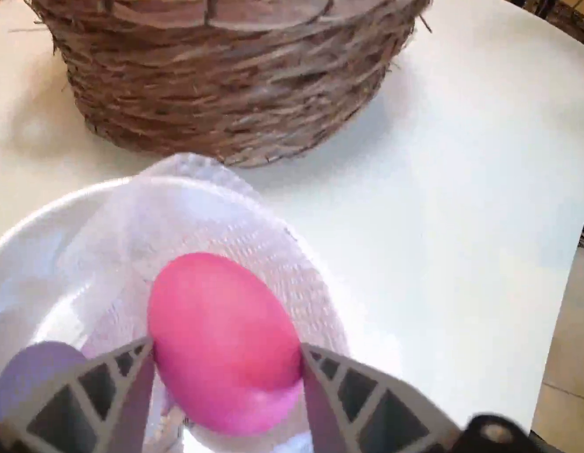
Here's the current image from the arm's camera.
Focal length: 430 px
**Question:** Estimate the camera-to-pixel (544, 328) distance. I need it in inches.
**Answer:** about 8.3 inches

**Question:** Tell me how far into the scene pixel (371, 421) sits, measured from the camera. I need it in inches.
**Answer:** about 3.5 inches

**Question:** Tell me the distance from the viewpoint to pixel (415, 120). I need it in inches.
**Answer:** about 11.1 inches

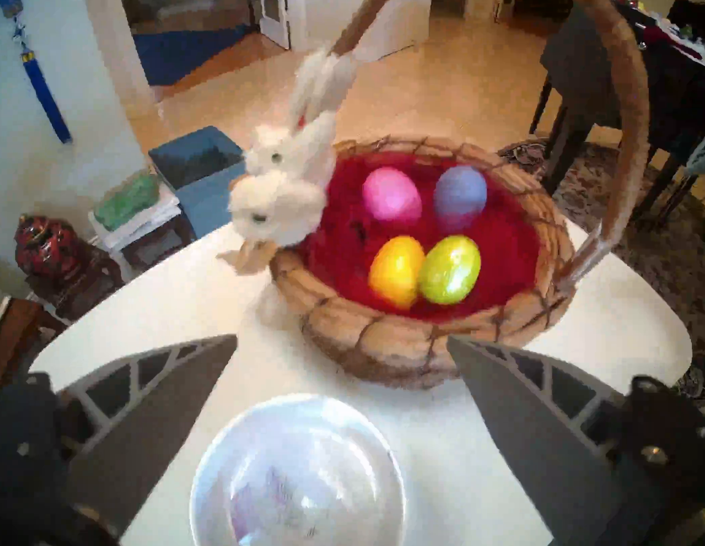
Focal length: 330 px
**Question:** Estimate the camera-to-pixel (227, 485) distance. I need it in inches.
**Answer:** about 8.2 inches

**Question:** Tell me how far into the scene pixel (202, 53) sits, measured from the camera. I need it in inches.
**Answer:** about 115.4 inches

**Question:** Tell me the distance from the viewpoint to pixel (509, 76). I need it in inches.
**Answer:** about 102.9 inches

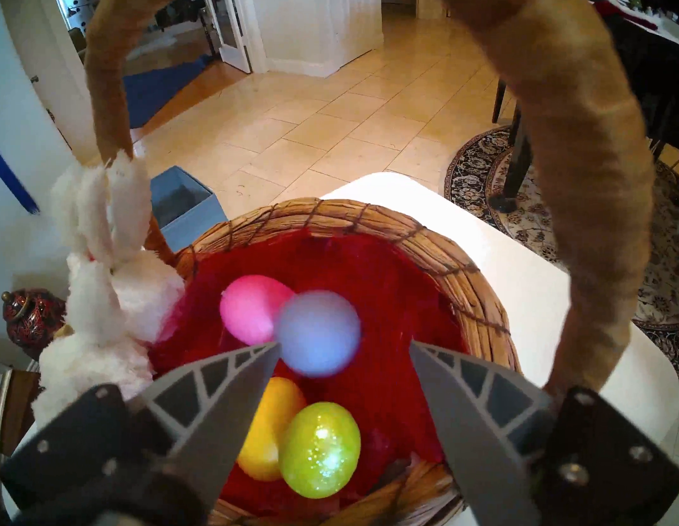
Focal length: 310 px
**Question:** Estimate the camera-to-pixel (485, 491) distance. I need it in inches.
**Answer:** about 2.6 inches

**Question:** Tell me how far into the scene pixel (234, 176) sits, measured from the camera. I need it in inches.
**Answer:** about 72.6 inches

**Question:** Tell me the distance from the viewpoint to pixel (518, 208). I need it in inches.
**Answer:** about 55.3 inches

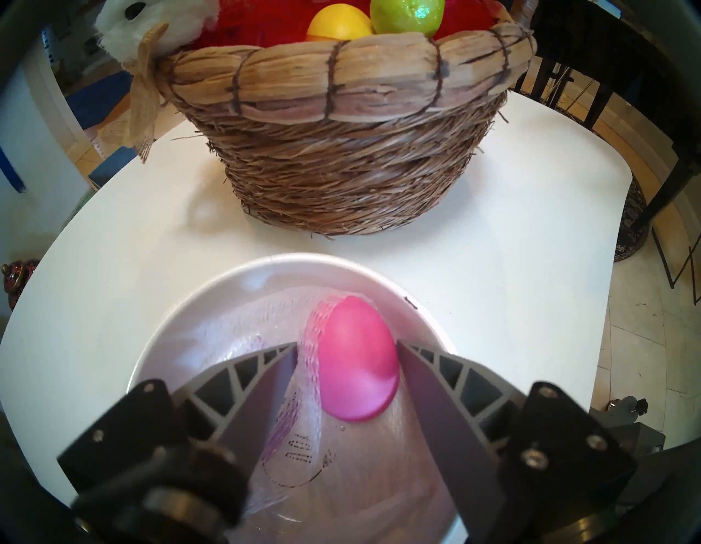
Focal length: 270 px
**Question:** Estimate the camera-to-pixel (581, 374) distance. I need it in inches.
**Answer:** about 5.5 inches

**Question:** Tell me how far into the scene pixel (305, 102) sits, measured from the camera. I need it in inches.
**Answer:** about 3.6 inches

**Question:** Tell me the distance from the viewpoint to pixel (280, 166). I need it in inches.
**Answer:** about 5.1 inches

